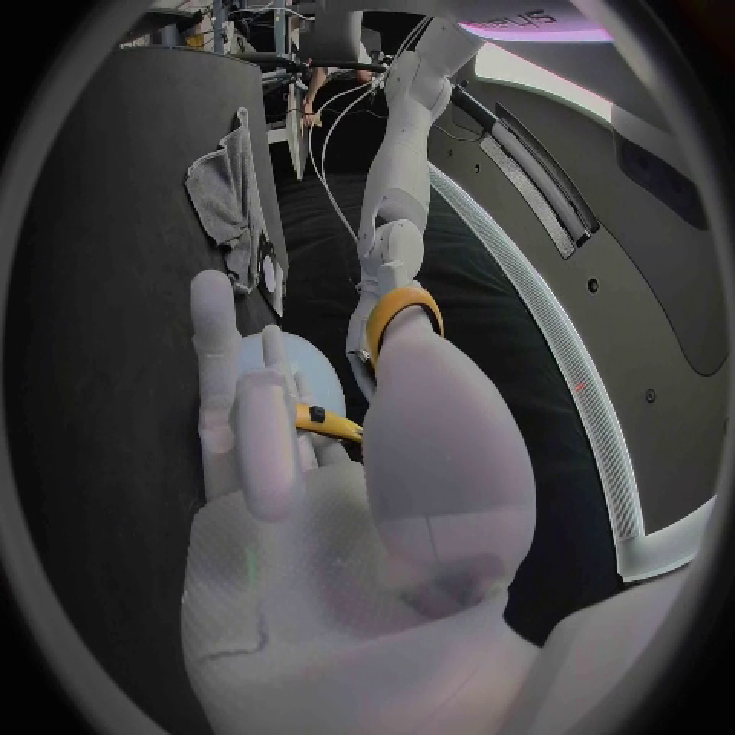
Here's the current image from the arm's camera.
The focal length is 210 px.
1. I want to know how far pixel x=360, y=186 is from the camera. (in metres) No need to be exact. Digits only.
1.9
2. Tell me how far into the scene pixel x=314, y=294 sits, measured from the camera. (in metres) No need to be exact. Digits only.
1.1
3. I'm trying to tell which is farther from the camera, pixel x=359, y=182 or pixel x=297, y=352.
pixel x=359, y=182
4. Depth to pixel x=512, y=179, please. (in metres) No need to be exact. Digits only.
0.4
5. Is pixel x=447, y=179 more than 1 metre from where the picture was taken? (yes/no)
Yes.
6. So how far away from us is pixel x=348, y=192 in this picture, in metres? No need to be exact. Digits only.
1.8
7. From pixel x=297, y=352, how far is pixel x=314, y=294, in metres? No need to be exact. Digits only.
0.9
